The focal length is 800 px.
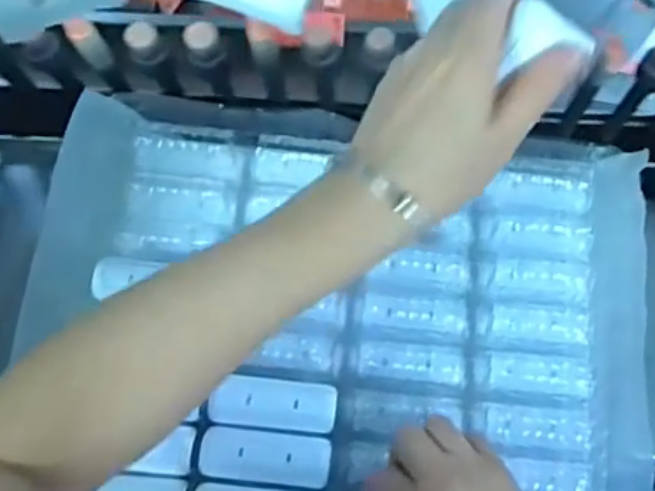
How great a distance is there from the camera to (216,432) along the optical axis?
48.8 cm

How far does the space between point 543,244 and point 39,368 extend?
0.328 metres

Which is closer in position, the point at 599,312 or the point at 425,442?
the point at 425,442

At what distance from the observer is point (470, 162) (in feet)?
1.126

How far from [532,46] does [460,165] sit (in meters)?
0.063

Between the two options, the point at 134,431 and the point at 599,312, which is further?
the point at 599,312

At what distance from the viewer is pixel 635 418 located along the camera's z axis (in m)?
0.496

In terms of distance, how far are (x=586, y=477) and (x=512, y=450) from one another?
51 mm

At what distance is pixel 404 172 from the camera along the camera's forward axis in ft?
1.128

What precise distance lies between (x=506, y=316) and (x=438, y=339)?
1.84 inches

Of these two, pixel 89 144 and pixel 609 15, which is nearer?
pixel 89 144

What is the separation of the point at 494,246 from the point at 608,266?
2.99 inches

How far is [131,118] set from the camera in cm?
55.5

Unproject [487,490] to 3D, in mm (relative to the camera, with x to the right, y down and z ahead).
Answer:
(83, 126, 417)

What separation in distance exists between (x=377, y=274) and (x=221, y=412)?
13.2cm

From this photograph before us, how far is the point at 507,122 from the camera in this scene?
340 millimetres

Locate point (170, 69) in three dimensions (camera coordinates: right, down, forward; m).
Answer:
(-0.111, -0.125, 0.571)

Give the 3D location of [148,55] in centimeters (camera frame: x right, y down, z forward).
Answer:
(-11.6, -12.5, 52.6)

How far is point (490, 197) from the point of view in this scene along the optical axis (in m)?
0.543

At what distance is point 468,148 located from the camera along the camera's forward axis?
1.121ft

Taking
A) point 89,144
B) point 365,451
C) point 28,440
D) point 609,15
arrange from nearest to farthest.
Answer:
point 28,440 < point 365,451 < point 89,144 < point 609,15

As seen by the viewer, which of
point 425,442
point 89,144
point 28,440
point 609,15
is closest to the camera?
point 28,440

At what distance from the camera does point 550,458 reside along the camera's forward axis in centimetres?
49.3
